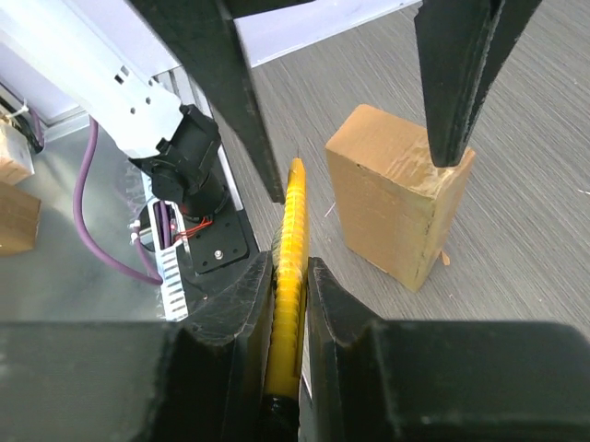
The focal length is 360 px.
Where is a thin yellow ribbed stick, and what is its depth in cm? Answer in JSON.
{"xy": [283, 366], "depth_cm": 9.5}
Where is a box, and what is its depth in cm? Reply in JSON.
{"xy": [19, 207], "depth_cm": 49.6}
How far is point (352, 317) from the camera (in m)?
0.082
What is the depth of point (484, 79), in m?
0.130
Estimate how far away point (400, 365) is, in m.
0.032
